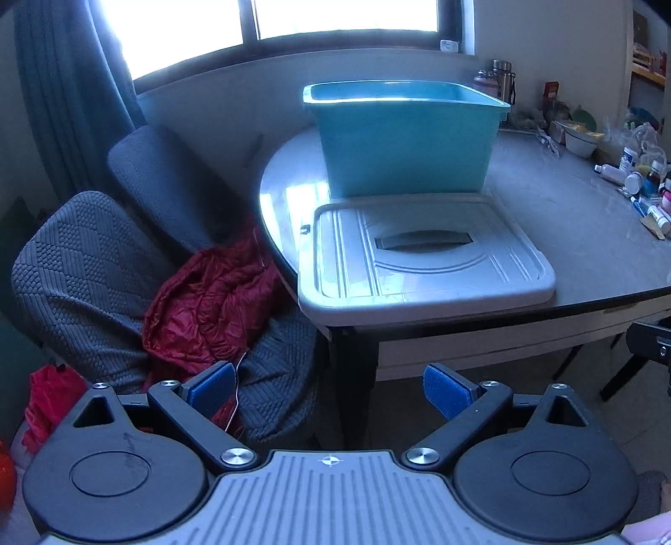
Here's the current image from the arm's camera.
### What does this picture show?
A gripper's view of a room with a rounded table holding a teal bin, a pale lid and various small items, beside a cushioned seat with dark red fabric on it, near a window.

### Compute the depth of the spot at pixel column 114, row 347 in camera coordinates. Answer in centimeters.
Around 52 cm.

### I'd like to know the distance between the point at column 210, row 302 and the teal plastic bin at column 407, row 138. Answer in centimeters.
Around 54 cm.

### How far away from the viewer does the spot at pixel column 261, row 164 sit, in centimeters?
Around 102 cm.

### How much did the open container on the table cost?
The photo can't tell me what it cost.

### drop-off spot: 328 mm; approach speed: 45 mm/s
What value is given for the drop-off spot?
The drop-off spot is given as 328 mm.

### Relative to the camera, is the grey table at column 579, row 235 farther off than the spot at pixel column 474, row 64? (yes/no)
No.

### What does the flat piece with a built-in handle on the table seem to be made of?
Plastic

